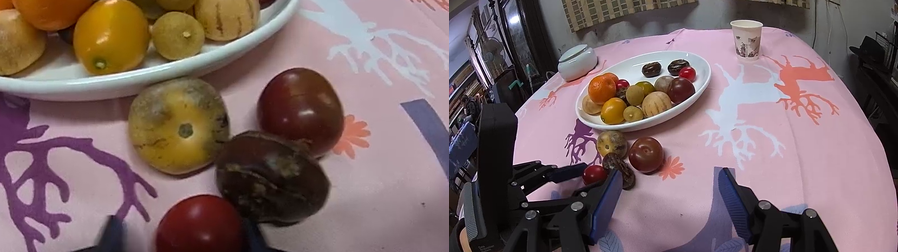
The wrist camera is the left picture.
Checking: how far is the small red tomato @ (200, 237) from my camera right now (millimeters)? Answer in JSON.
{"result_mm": 103}
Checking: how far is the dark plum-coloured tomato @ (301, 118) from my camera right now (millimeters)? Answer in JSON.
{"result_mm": 126}
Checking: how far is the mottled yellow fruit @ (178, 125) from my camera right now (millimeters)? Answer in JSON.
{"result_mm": 127}
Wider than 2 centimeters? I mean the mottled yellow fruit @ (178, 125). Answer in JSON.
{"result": true}
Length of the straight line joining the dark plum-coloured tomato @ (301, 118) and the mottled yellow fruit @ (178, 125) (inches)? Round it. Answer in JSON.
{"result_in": 2}
